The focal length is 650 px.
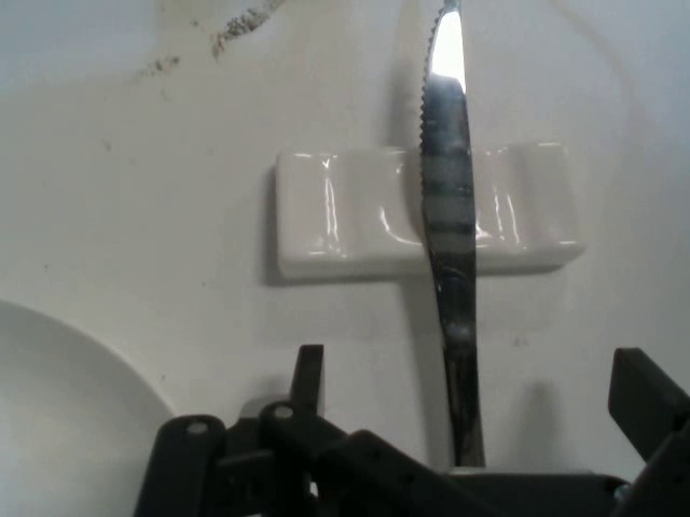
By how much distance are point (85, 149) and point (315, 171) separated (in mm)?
80

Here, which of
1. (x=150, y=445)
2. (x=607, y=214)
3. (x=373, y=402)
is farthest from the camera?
(x=607, y=214)

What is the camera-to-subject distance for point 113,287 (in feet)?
0.69

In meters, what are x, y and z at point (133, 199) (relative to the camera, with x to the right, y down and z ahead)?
(-0.071, -0.019, 0.219)

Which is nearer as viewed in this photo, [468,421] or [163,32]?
[468,421]

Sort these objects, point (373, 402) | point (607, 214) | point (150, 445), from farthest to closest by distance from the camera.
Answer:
point (607, 214), point (373, 402), point (150, 445)

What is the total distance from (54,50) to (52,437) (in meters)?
0.13

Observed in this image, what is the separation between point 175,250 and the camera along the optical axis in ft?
0.71

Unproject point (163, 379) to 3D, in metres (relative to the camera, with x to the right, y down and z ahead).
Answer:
(-0.057, 0.038, 0.206)

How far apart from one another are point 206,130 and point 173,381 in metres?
0.09

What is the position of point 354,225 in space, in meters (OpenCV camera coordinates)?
(0.003, -0.010, 0.204)

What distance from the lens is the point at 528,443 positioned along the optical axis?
0.21 metres

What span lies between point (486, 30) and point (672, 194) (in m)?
0.09

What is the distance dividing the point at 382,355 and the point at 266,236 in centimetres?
5.5

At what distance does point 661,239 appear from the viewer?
228mm

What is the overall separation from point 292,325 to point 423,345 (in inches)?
1.70

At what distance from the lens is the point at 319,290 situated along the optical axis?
0.705 ft

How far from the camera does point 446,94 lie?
0.21 meters

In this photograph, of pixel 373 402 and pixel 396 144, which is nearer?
pixel 373 402

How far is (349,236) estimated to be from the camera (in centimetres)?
20.3

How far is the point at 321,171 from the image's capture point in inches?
8.20

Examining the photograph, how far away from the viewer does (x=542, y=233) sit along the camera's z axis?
20.6 centimetres

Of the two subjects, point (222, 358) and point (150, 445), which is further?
point (222, 358)
